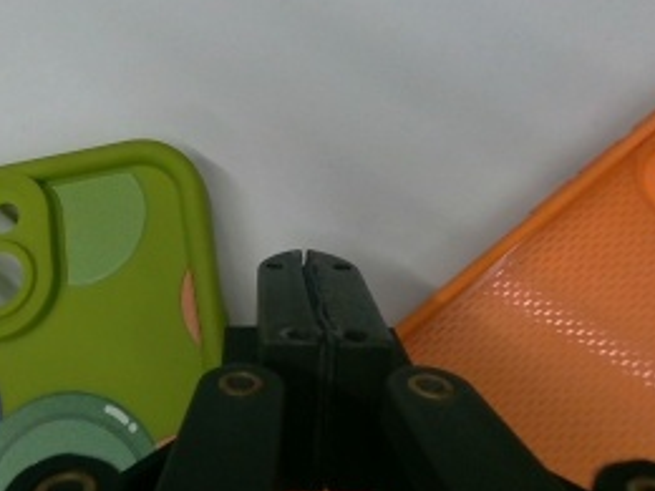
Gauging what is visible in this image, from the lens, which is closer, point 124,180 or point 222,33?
point 124,180

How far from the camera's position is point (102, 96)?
0.436 ft

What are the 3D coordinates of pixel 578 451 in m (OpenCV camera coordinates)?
(0.049, 0.041, 0.114)

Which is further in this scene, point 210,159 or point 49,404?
point 210,159

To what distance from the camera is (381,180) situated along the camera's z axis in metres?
0.129

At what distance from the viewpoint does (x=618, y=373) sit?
119 mm

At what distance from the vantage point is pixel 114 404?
104 mm

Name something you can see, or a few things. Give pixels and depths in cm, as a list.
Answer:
- orange phone case [623,293]: 12.3 cm
- green case [56,331]: 10.7 cm

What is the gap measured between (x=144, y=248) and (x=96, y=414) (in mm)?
35

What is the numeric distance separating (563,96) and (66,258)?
0.118 metres

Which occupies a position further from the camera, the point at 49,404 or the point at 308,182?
the point at 308,182

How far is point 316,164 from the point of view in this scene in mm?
129

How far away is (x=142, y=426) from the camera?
0.103 meters

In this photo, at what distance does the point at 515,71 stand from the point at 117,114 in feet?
0.317

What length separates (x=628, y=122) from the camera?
13.4 cm

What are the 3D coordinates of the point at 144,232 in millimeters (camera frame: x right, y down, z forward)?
(-39, -3, 114)

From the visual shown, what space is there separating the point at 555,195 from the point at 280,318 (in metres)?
0.075

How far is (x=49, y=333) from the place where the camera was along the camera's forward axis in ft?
0.350
